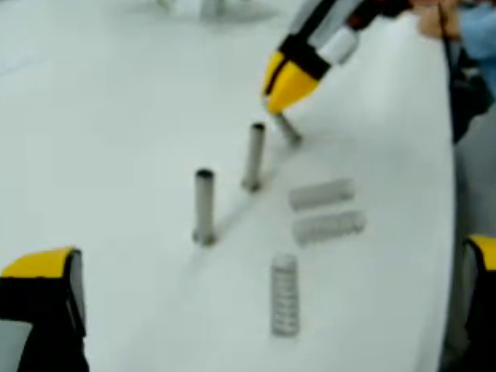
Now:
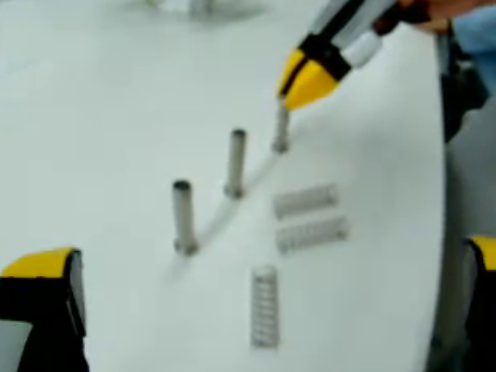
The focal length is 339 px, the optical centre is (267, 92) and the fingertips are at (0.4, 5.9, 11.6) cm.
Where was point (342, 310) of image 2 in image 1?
[359, 300]
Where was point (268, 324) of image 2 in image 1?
[288, 313]
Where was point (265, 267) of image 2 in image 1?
[285, 257]
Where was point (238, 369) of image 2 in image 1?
[256, 359]
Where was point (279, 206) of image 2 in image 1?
[296, 200]
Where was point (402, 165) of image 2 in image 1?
[413, 161]
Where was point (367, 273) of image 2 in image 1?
[383, 265]
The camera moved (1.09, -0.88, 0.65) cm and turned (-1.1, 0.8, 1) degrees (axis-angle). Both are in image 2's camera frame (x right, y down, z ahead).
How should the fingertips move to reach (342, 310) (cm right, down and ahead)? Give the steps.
Same point in image 1: (359, 300)
Lens distortion: too large to triangulate
Estimated depth ≈ 17.5 cm
Right of the camera ≈ 4.6 cm
Down from the camera ≈ 13.5 cm
From the fingertips = (right, down, depth) - fingertips = (4.6, 13.5, 17.5) - (0.4, 5.9, 11.6) = (4.2, 7.6, 5.9) cm
Would closing now pinch that exact spot? no
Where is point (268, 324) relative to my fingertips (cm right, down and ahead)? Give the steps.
Same point in image 1: (288, 313)
Lens distortion: too large to triangulate
Estimated depth ≈ 16.3 cm
Right of the camera ≈ 0.0 cm
Down from the camera ≈ 13.4 cm
From the fingertips = (right, down, depth) - fingertips = (0.0, 13.4, 16.3) - (0.4, 5.9, 11.6) = (-0.4, 7.5, 4.7) cm
Would closing now pinch that exact spot? no
